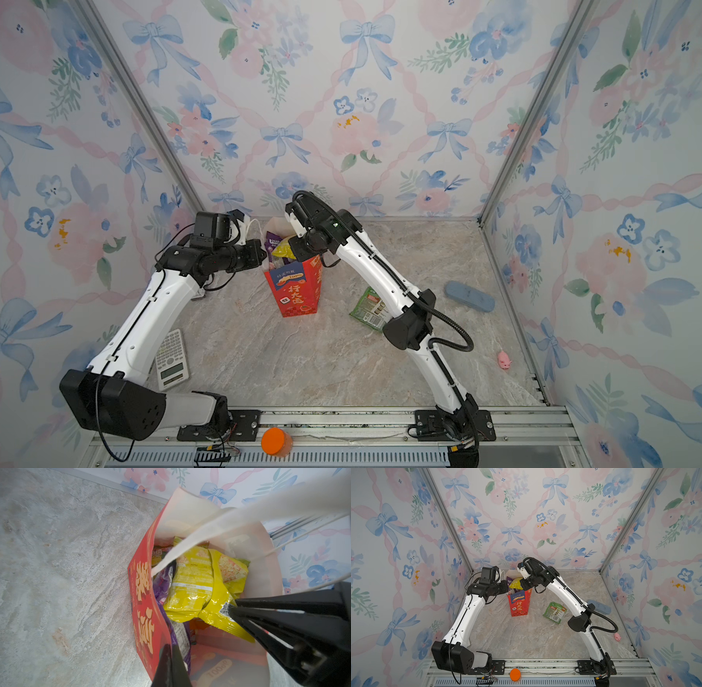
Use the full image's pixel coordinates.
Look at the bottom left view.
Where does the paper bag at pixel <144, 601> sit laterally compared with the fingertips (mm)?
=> 30mm left to line up with the paper bag at pixel <144, 601>.
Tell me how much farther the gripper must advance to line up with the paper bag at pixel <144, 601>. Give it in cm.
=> Roughly 5.2cm.
